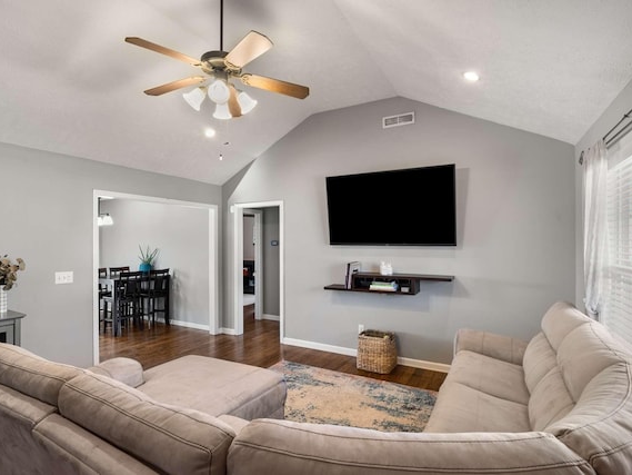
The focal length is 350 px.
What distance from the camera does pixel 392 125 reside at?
170 inches

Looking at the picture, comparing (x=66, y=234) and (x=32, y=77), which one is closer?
(x=32, y=77)

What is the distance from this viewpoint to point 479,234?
3883 mm

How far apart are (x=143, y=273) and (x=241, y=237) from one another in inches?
71.4

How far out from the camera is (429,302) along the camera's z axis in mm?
4121

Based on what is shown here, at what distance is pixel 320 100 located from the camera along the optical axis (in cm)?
441

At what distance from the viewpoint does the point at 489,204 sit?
12.6 feet

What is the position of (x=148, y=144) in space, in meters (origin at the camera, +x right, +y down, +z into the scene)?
(-1.98, -1.10, 4.07)

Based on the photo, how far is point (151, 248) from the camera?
6639 mm

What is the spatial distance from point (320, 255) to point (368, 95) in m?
2.11

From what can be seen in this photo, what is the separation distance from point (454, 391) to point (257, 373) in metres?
1.33

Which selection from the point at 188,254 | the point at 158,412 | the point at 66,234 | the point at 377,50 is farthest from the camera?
the point at 188,254

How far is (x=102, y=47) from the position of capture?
106 inches

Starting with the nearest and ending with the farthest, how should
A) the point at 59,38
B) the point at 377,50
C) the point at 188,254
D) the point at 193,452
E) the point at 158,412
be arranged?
the point at 193,452, the point at 158,412, the point at 59,38, the point at 377,50, the point at 188,254

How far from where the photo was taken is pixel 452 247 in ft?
13.2

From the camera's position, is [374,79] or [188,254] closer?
[374,79]

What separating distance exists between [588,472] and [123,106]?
404 cm

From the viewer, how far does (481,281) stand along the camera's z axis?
387cm

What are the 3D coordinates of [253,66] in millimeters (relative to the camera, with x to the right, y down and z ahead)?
(-625, -1709, 3486)

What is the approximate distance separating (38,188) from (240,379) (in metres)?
2.95

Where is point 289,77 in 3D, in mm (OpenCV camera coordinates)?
(-284, -1685, 3686)

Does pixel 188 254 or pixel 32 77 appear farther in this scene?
pixel 188 254

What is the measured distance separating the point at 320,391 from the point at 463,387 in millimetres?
1609
